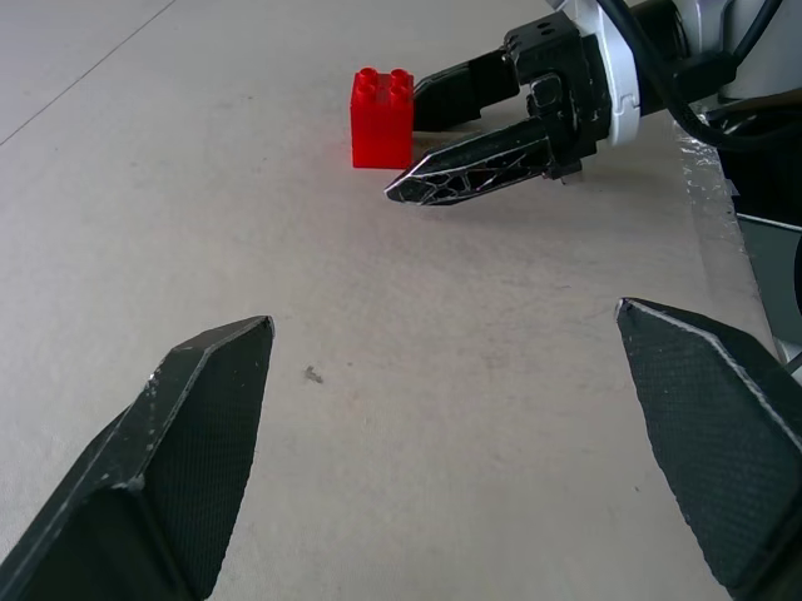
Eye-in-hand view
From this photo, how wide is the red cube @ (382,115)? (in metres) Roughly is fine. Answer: 0.03
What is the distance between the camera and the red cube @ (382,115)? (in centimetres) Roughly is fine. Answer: 24
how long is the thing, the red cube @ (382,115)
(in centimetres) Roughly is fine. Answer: 5
